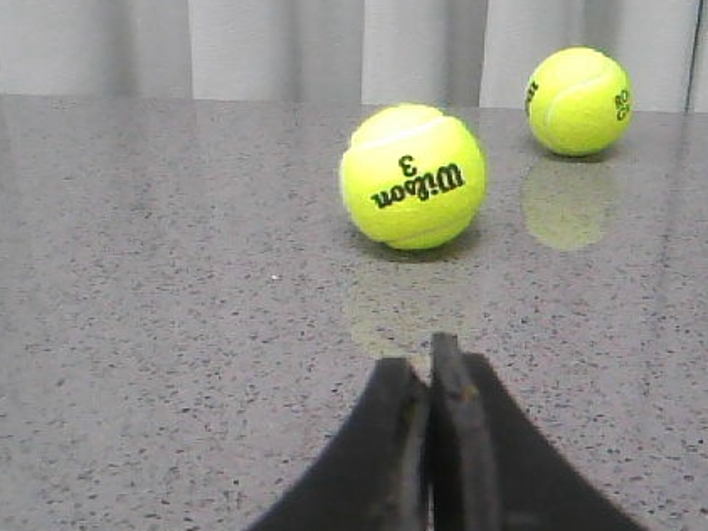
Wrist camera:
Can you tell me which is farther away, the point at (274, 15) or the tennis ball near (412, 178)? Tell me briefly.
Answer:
the point at (274, 15)
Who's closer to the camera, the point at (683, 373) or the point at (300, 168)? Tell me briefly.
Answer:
The nearer one is the point at (683, 373).
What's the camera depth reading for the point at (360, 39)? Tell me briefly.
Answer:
I'd say 65.5 cm.
